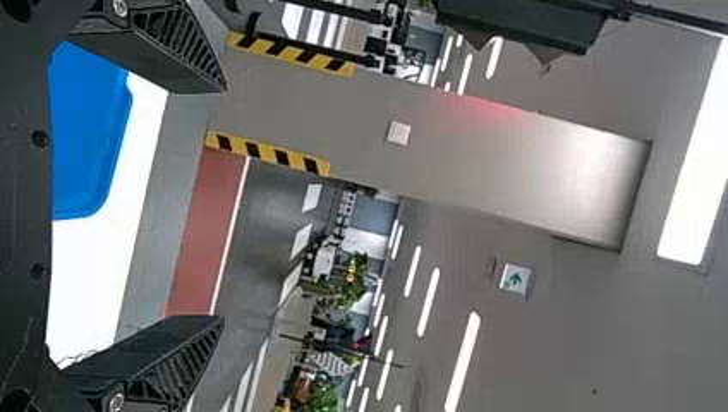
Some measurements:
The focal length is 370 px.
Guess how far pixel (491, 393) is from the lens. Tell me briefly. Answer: Maybe 3.44 metres.
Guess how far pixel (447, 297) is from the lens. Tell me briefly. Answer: Maybe 5.63 metres.
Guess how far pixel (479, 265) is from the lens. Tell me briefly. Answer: Maybe 4.64 metres.
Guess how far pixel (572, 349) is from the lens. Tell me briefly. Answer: Maybe 2.48 metres.
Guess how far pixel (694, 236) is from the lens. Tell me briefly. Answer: Maybe 1.79 metres.
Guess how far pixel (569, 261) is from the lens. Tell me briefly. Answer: Maybe 2.77 metres.
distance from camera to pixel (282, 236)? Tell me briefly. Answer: About 5.60 metres.
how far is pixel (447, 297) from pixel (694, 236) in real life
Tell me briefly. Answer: Approximately 4.06 metres.
